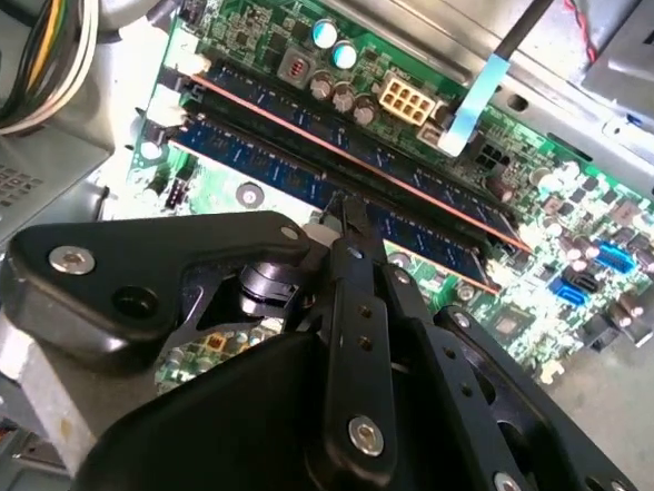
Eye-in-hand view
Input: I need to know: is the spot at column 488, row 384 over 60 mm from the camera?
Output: yes
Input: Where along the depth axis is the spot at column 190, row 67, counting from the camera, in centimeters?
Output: It's about 14.3 cm away.
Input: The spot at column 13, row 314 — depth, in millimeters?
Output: 66 mm from the camera.
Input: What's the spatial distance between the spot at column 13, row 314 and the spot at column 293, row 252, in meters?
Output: About 0.056 m.
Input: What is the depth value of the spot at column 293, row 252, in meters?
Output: Somewhere near 0.106 m.
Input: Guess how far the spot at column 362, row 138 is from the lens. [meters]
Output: It's 0.167 m away.
